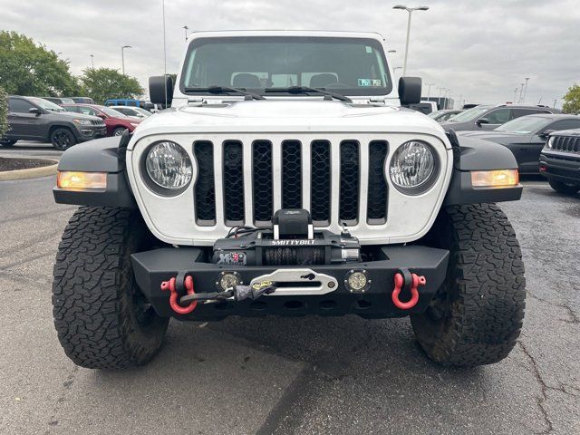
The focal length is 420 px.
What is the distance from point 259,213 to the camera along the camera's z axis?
202 cm

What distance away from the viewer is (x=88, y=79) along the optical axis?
2146 inches

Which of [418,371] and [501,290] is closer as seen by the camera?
[501,290]

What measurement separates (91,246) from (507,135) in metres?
8.49

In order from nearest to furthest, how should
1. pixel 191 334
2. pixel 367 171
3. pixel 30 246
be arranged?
pixel 367 171 → pixel 191 334 → pixel 30 246

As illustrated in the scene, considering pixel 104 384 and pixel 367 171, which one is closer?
pixel 367 171

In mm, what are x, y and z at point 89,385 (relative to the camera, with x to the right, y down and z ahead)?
(-1066, 892, 2240)

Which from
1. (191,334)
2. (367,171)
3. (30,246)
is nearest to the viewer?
(367,171)

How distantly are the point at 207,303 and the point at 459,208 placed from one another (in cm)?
137

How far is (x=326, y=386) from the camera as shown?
2262 millimetres

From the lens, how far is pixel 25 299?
3.17 meters

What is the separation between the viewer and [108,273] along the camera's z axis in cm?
203

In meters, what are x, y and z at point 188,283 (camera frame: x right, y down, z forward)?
(-0.42, 0.27, 1.73)

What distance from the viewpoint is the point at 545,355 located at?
2.59 metres

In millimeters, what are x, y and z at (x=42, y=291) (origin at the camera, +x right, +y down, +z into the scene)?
(-1947, 580, 3314)

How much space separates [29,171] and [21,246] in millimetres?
4580

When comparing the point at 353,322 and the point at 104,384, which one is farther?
the point at 353,322

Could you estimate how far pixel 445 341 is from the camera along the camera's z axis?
7.29 ft

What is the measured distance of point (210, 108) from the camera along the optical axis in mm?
2502

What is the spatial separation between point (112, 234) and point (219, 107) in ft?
3.17

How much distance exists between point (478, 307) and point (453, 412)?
0.54 m

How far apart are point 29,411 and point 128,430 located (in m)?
0.52

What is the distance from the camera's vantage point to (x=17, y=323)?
281 centimetres
